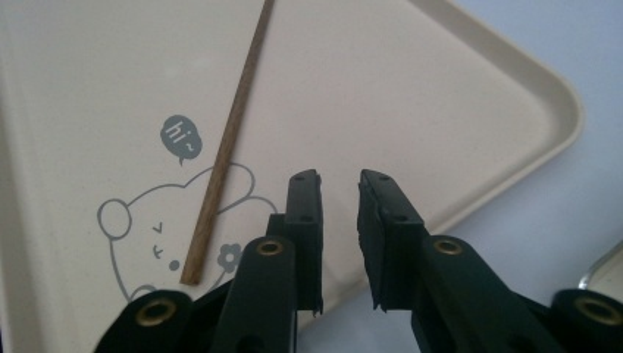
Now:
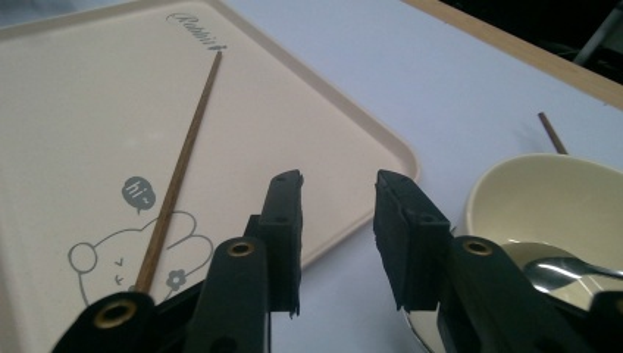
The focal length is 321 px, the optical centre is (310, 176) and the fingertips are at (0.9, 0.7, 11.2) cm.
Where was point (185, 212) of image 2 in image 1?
[242, 165]
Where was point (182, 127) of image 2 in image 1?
[238, 52]
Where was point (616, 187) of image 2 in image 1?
out of view
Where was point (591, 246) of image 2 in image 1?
out of view
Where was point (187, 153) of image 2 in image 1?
[246, 88]
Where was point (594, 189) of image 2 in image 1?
out of view
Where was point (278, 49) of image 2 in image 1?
out of view
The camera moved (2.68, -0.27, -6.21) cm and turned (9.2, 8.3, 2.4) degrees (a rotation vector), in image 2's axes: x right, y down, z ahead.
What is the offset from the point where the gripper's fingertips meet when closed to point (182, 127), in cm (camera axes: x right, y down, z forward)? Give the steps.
Match in image 1: (238, 52)
Lens distortion: small
Without the rotation = (238, 52) rotated by (-9.2, -8.3, -2.4) degrees = (188, 108)
Disparity in y = 108 - 127 = -19 px
Pixels from centre = 108 - 176 = -68 px
Depth = (focal length × move down - pixels from centre × move ahead) / disparity = (321 × (-0.27) - (-68) × (-6.21)) / (-19) = (-86.67 - 422.28) / (-19) = -508.95 / (-19) = 26.8 cm
Right of the camera = (x - centre x) × depth / focal length = (182 - 310) × 26.8 / 321 = -10.7 cm
Down from the camera = (y - centre y) × depth / focal length = (127 - 176) × 26.8 / 321 = -4.1 cm
Offset = (right, down, depth) - fingertips = (-10.7, -4.1, 26.8) - (0.9, 0.7, 11.2) = (-11.6, -4.8, 15.6) cm
Between the fingers? no
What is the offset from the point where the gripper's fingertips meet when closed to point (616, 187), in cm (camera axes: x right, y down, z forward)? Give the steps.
Match in image 1: out of view, so can't triangulate
Depth by eye ≈ 17.1 cm
Right of the camera = (x - centre x) × depth / focal length = (616 - 310) × 17.1 / 321 = 16.3 cm
Down from the camera = (y - centre y) × depth / focal length = (187 - 176) × 17.1 / 321 = 0.6 cm
Offset = (right, down, depth) - fingertips = (16.3, 0.6, 17.1) - (0.9, 0.7, 11.2) = (15.4, -0.1, 5.9) cm
Between the fingers? no
